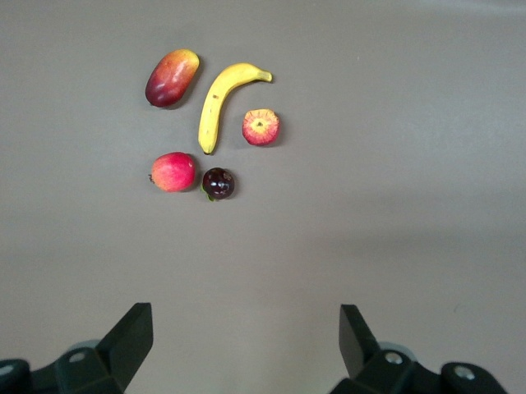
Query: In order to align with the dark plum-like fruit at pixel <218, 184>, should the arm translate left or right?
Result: Left
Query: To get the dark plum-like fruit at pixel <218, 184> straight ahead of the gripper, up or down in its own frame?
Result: Up
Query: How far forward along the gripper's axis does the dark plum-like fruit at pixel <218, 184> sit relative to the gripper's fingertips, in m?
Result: 0.427m
